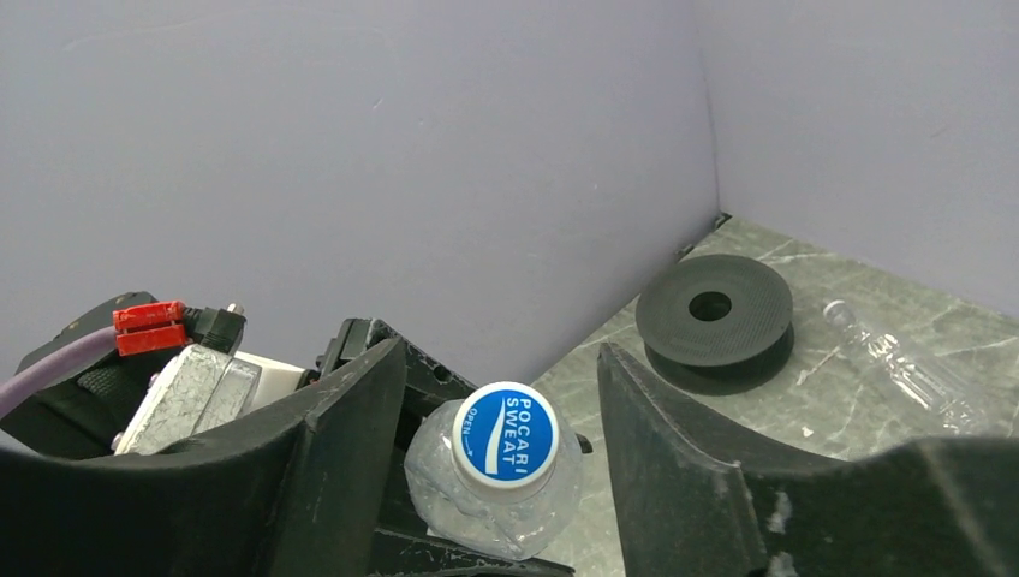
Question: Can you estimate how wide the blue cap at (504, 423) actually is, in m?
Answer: 0.028

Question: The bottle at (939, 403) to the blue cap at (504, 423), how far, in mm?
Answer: 612

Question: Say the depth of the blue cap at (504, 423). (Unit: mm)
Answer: 142

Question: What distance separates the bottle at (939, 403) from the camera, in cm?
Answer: 54.7

